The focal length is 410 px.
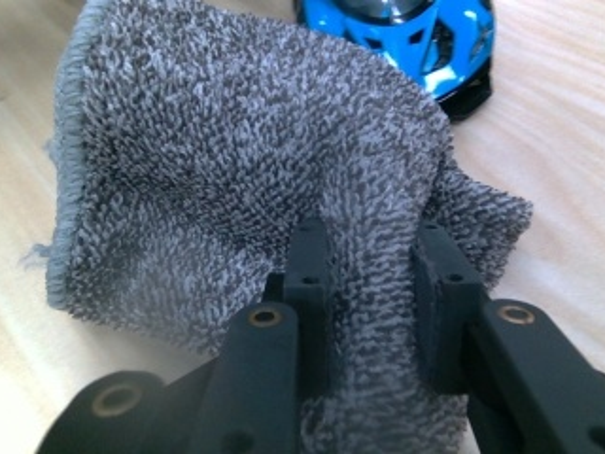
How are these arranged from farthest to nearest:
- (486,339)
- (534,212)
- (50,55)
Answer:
(50,55)
(534,212)
(486,339)

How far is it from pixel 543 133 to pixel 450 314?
0.316 feet

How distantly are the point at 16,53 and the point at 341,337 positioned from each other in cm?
20.5

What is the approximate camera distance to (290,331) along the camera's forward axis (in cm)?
6.5

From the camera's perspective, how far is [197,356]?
98 millimetres

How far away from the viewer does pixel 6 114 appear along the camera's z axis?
0.585ft

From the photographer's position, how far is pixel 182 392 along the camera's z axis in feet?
0.209

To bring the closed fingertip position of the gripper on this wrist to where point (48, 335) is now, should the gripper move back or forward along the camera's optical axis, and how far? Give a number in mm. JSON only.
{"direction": "forward", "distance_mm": 21}

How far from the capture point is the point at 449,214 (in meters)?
0.100

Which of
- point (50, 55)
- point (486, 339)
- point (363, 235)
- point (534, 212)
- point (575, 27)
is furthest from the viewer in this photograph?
point (50, 55)

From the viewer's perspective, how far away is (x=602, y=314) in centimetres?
10.8

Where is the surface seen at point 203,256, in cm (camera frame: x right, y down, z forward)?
(-2.3, 0.7, 10.0)

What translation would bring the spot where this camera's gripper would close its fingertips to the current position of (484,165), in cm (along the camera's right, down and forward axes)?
(4.5, -2.7, 2.2)

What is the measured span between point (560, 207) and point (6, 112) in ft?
0.707

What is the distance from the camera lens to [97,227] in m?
0.095

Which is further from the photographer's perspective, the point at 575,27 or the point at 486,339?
the point at 575,27

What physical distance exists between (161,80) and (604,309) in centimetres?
12.8

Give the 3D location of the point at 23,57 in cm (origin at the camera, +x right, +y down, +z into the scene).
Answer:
(-12.6, -7.7, 19.3)

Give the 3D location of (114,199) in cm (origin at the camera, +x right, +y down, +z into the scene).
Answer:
(-4.2, -0.6, 9.6)

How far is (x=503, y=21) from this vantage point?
0.159m

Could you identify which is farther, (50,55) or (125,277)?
(50,55)

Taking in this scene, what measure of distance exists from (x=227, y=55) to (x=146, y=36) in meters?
0.017

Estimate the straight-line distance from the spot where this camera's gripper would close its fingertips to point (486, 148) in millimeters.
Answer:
62

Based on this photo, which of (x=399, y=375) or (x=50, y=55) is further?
(x=50, y=55)

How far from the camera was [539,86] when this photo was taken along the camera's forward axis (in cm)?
14.4

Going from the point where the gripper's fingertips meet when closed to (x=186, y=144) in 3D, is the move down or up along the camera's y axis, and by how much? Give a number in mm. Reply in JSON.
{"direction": "up", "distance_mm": 25}

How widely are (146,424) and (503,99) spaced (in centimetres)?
14.7
